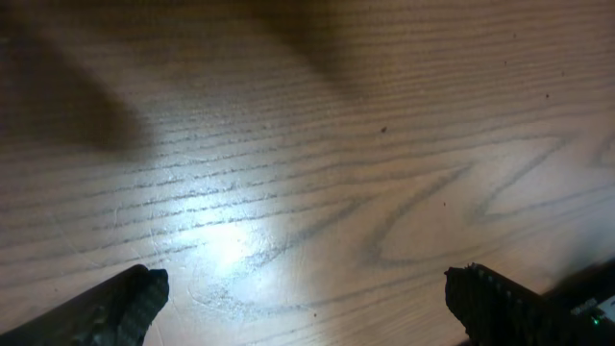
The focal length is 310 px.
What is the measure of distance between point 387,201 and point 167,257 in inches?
4.96

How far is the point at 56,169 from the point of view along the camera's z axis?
0.383ft

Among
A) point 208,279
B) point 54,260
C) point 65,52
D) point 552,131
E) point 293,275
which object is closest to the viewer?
point 65,52

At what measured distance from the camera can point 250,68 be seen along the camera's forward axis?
0.131m

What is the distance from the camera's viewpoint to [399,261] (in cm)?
21.9

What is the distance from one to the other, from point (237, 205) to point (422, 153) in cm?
11.3

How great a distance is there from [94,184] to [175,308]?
7.7 cm

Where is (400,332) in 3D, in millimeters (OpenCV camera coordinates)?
(74, 130, 254)

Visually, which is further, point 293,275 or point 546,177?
point 546,177

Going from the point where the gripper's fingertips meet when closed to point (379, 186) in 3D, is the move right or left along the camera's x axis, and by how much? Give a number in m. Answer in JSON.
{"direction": "right", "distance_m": 0.042}

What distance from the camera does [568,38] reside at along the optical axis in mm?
203

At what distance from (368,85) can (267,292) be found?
0.128m

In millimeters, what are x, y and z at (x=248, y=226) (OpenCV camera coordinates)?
(-32, 27, 159)

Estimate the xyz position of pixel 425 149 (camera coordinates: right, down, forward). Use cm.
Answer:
(6.9, -1.4, 18.8)

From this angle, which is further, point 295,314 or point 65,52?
point 295,314

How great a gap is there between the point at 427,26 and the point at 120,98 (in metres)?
0.144

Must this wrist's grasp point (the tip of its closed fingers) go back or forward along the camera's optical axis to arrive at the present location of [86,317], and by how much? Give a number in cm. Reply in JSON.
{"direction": "back", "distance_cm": 2.9}

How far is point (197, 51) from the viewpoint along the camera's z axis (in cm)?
12.1

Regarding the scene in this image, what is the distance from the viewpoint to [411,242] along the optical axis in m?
0.217

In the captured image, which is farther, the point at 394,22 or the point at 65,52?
the point at 394,22

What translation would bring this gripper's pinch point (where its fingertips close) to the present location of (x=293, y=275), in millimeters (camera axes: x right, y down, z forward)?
(-9, 26, 89)

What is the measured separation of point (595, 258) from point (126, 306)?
0.476m

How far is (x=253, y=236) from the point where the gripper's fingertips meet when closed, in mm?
74

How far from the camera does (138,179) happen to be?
130 mm

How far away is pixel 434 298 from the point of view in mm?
256

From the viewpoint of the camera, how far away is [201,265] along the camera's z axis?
0.157 meters

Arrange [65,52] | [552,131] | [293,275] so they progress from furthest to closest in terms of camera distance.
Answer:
[552,131], [293,275], [65,52]
